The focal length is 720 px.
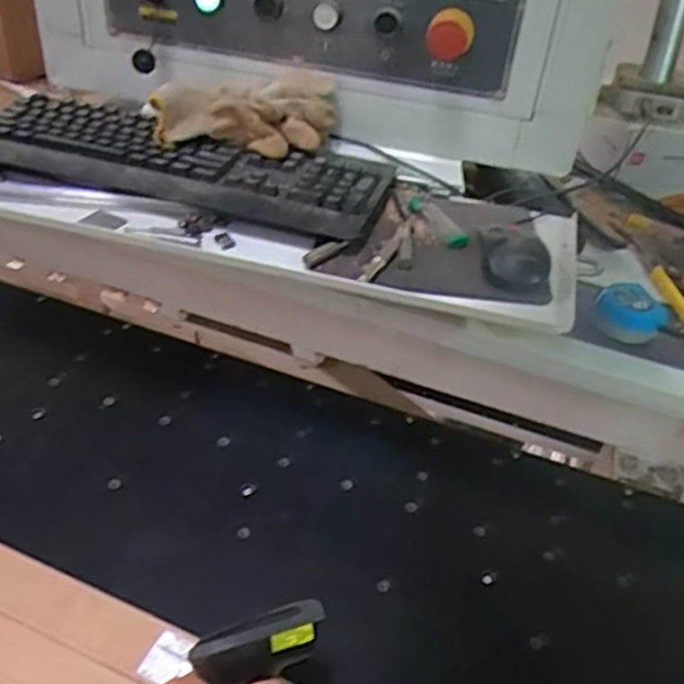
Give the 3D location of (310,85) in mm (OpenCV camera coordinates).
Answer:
(-31, -260, 728)

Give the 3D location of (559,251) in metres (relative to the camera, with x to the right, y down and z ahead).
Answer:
(0.211, -0.088, 0.698)

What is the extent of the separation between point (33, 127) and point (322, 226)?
0.346 metres

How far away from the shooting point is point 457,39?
68.5cm

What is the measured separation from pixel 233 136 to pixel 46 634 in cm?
48.6

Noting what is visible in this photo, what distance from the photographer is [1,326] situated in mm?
885

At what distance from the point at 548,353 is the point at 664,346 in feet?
0.426

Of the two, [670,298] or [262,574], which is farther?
[670,298]

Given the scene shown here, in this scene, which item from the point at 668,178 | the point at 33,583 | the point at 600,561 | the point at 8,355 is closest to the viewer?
the point at 33,583

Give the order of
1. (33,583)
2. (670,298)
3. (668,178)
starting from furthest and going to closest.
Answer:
(668,178)
(670,298)
(33,583)

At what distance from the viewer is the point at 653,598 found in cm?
66.1

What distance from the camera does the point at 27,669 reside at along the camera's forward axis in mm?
558

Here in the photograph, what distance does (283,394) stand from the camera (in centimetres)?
82.1

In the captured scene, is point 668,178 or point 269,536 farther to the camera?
point 668,178

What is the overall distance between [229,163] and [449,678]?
51.0cm

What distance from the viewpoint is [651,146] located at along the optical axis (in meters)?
0.936

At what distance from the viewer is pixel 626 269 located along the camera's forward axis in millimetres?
793

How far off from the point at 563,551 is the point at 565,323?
0.233 meters

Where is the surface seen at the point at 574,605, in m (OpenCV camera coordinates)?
(0.209, 0.237, 0.646)

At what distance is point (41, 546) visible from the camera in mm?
659

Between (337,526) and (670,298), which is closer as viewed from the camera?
(337,526)

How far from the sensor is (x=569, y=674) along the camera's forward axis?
23.77 inches
